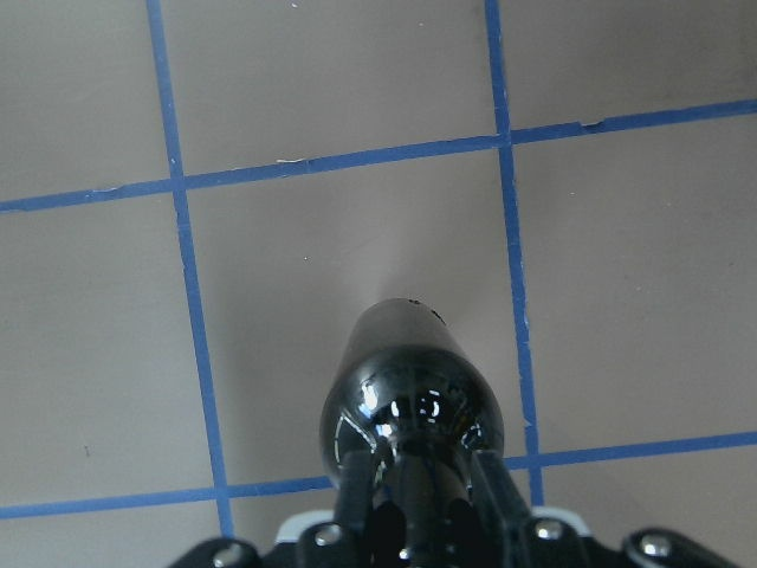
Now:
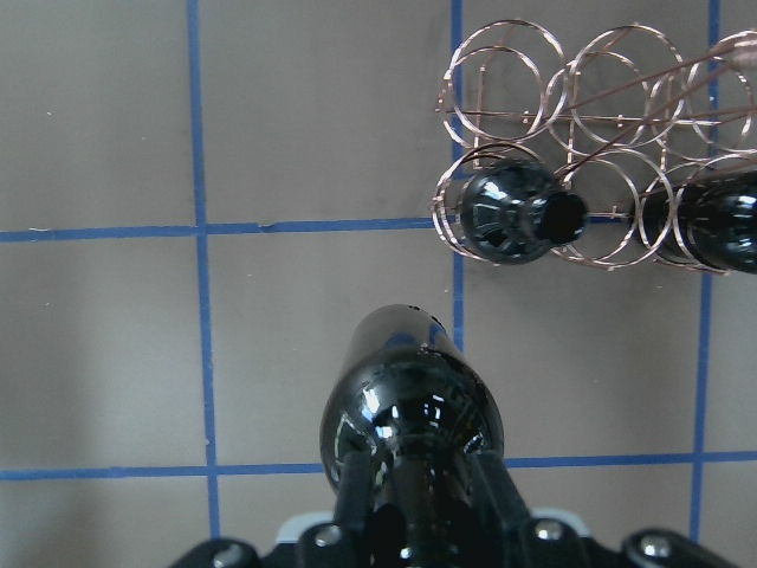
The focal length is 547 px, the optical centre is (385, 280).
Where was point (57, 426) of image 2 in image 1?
hidden
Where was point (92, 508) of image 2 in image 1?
hidden
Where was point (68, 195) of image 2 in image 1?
[325, 112]
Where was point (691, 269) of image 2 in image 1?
out of view
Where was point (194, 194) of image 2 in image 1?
[493, 92]
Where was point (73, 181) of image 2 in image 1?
[332, 92]
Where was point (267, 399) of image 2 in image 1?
[604, 359]
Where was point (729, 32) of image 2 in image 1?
out of view
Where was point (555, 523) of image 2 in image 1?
on the gripper
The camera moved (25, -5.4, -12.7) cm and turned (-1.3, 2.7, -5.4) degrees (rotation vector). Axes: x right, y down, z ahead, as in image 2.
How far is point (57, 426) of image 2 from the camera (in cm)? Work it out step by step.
Same point in image 1: hidden, so can't triangulate
Depth ≈ 53.7 cm
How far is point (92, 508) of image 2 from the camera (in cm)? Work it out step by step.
Same point in image 1: hidden, so can't triangulate
Depth ≈ 54.6 cm
